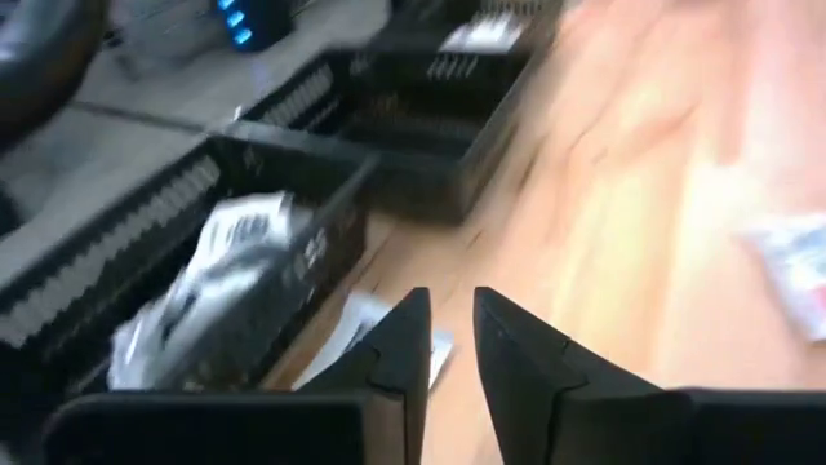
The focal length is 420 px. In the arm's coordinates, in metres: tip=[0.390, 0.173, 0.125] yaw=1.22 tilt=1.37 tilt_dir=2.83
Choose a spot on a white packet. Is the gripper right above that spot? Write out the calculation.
White packet: at (365, 310)
Going straight down, the gripper lands at: (482, 452)
Gap right in the picture ≈ -0.044 m
Gap up in the picture ≈ 0.066 m
Picture right, in the arm's axes = (cos(yaw), sin(yaw)) = (cos(1.22), sin(1.22)) = (0.344, 0.939)
Picture up, in the arm's axes = (-sin(yaw), cos(yaw)) = (-0.939, 0.344)
Move = gap right × picture right + gap up × picture up = -0.044 × (0.344, 0.939) + 0.066 × (-0.939, 0.344) = (-0.077, -0.019) m
Goal = tip + move = (0.390, 0.173) + (-0.077, -0.019) = (0.313, 0.154) m
Distance to move = √((-0.077)² + (-0.019)²) = 0.079 m
Lined up (within 0.02 m)? 0.079 ≥ 0.02, so no
